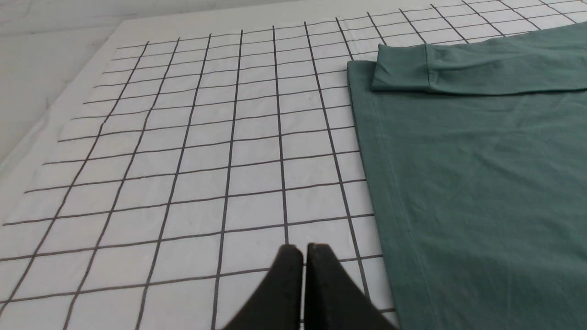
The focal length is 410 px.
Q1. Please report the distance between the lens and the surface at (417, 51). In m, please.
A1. ~0.486 meters

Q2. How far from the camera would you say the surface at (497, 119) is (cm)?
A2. ~39.4 centimeters

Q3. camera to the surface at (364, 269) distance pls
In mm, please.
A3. ~279 millimeters

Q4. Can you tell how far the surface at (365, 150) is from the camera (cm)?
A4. ~37.6 centimeters

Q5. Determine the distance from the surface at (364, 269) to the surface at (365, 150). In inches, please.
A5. ~5.1 inches

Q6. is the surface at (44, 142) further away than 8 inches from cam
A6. yes

